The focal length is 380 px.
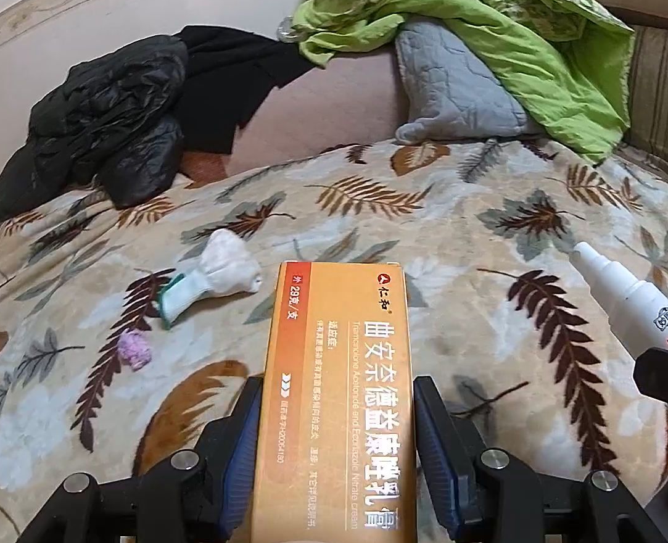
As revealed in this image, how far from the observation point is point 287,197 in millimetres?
523

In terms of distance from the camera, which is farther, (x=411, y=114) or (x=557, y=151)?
(x=411, y=114)

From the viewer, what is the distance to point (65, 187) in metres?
0.586

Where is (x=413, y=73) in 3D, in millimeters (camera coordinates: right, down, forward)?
(156, -397, 675)

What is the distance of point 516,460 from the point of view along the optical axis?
0.072 metres

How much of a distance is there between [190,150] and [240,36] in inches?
13.21

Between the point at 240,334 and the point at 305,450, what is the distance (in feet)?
0.734

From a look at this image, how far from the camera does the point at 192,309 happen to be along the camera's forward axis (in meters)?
0.344

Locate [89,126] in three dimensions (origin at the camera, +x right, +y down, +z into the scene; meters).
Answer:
(-0.455, -0.276, 0.564)

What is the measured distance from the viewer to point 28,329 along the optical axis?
33.6 cm

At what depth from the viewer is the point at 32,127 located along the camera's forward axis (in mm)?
571

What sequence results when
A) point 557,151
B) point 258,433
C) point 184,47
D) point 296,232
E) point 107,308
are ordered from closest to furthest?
point 258,433 → point 107,308 → point 296,232 → point 557,151 → point 184,47

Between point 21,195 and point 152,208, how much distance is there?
0.341 metres

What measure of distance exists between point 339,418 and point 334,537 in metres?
0.034

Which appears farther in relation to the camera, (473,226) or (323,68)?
(323,68)

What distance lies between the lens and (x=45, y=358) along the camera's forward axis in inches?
11.20

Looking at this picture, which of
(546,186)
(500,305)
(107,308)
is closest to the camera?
(500,305)

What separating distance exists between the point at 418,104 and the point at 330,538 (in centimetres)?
73.2

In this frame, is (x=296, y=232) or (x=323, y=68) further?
(x=323, y=68)

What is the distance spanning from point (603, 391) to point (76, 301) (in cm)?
48.7

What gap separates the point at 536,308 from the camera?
28.2 centimetres

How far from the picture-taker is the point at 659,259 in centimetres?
30.4

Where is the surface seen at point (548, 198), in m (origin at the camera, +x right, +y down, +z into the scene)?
(0.288, -0.101, 0.447)
